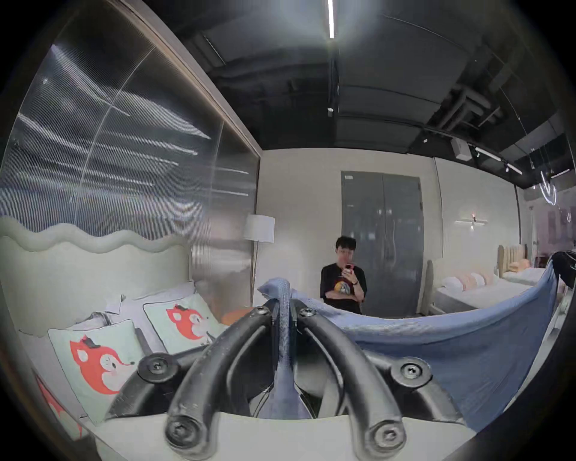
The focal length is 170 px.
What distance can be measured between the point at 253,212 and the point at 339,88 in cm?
210.9

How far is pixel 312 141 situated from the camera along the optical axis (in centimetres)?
268.1

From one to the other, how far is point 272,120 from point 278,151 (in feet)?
2.543

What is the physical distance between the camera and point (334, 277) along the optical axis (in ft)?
5.001

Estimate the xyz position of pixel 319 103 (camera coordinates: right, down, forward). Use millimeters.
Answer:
(554, -2289, 2499)

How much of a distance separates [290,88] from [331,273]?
114.38 inches

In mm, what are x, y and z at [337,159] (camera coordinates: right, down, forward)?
(805, -1155, 2579)

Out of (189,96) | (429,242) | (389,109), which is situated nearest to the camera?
(189,96)

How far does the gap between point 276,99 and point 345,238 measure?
275.5 cm

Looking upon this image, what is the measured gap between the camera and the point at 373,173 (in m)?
2.455

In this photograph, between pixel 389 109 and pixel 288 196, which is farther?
pixel 288 196

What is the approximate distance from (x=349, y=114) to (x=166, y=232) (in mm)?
2369

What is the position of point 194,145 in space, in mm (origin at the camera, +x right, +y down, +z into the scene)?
(-847, -768, 1268)

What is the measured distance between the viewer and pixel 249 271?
8.046ft

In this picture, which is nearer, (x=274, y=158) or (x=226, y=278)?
(x=226, y=278)

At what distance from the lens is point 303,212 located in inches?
102.85

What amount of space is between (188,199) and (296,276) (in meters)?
1.865

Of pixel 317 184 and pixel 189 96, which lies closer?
pixel 189 96

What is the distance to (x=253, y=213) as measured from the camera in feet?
8.712

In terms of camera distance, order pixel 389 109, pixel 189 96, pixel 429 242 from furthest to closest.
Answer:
1. pixel 429 242
2. pixel 389 109
3. pixel 189 96

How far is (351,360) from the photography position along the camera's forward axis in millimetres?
51

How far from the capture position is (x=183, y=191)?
119.8 cm

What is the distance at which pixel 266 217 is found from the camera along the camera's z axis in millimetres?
1890
